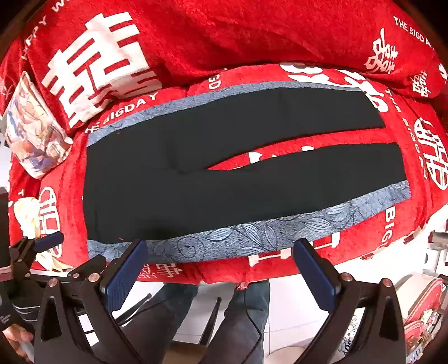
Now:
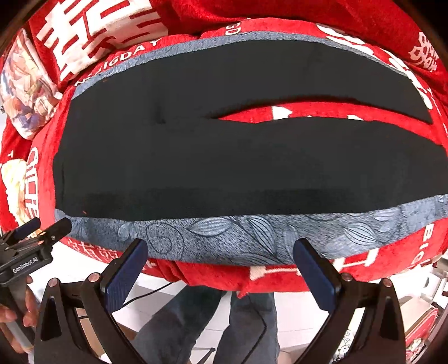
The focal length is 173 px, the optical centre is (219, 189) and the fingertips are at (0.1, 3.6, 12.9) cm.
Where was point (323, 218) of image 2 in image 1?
[288, 218]
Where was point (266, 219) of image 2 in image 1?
[253, 224]
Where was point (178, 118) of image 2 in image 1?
[187, 166]
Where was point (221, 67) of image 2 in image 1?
[212, 124]
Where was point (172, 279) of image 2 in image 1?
[194, 279]
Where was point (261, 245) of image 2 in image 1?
[252, 240]
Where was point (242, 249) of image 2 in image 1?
[241, 245]
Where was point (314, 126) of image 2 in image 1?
[277, 162]
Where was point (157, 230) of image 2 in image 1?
[185, 242]
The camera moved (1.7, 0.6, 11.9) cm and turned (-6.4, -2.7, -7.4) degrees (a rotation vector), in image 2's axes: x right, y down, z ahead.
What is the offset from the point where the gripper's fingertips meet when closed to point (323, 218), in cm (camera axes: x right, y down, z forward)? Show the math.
Same point in image 1: (288, 218)
Lens distortion: too large to triangulate
Estimated depth ~ 15.6 cm
Right of the camera ~ 11.0 cm
Down from the camera ~ 3.0 cm
From the fingertips = (right, down, depth) - fingertips = (11.0, 3.0, 15.6) - (0.1, 3.6, 12.9) = (10.9, -0.6, 2.7) cm
Between the fingers? no
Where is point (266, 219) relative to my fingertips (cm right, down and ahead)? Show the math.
Same point in image 1: (253, 224)
Lens distortion: too large to triangulate
Estimated depth ~ 17.0 cm
Right of the camera ~ 4.9 cm
Down from the camera ~ 3.0 cm
From the fingertips = (right, down, depth) - fingertips = (4.9, 3.0, 17.0) - (0.1, 3.6, 12.9) = (4.8, -0.6, 4.1) cm
Between the fingers? no
